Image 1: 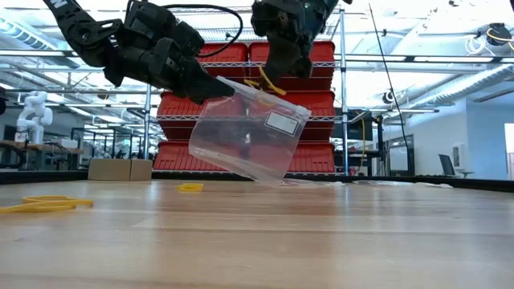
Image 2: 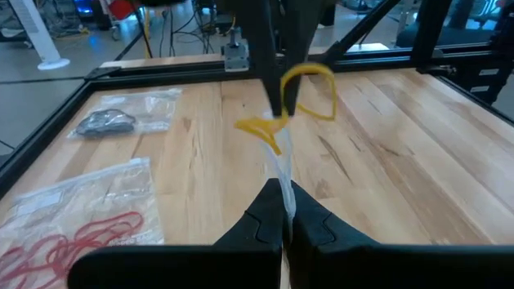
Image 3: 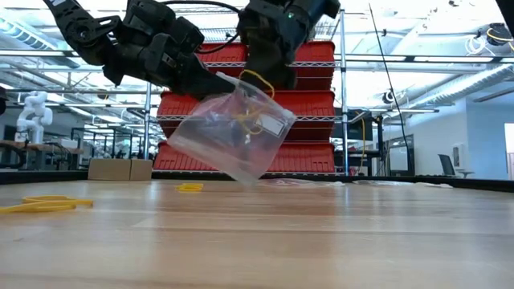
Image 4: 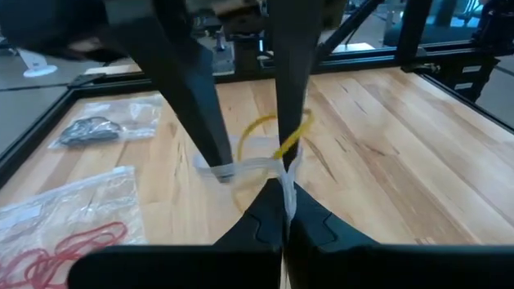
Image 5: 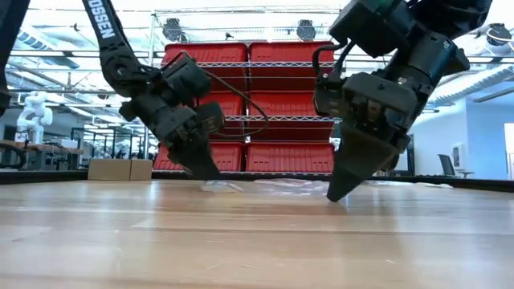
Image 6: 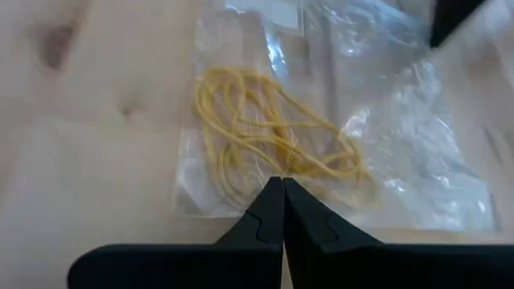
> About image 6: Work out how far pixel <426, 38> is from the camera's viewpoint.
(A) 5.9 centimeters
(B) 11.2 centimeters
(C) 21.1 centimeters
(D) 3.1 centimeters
(C) 21.1 centimeters
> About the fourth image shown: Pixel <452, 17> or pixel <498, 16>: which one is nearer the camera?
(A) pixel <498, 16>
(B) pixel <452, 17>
(A) pixel <498, 16>
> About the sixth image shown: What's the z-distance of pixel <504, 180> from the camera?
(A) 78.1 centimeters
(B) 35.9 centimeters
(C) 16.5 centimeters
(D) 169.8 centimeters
(C) 16.5 centimeters
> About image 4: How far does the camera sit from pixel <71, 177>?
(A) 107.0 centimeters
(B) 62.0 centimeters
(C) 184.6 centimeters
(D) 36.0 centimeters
(D) 36.0 centimeters
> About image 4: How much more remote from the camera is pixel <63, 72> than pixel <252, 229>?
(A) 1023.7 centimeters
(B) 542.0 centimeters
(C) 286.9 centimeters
(C) 286.9 centimeters
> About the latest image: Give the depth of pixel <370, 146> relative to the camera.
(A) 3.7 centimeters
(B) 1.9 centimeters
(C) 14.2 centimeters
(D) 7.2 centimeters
(C) 14.2 centimeters
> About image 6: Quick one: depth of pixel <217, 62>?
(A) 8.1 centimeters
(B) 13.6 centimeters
(B) 13.6 centimeters
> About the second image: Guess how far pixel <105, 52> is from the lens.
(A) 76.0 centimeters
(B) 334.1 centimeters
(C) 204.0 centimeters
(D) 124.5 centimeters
(B) 334.1 centimeters
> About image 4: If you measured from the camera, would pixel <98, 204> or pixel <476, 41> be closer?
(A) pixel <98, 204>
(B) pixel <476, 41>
(A) pixel <98, 204>
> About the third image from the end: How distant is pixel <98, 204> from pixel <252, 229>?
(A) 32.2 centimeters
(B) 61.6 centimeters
(A) 32.2 centimeters
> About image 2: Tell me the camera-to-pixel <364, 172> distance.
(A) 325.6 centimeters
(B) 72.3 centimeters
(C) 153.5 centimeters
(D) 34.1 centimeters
(D) 34.1 centimeters
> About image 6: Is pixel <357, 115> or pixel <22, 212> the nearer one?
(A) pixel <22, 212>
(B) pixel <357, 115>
(A) pixel <22, 212>
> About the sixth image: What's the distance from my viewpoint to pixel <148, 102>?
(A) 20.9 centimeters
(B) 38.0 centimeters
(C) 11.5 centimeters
(C) 11.5 centimeters
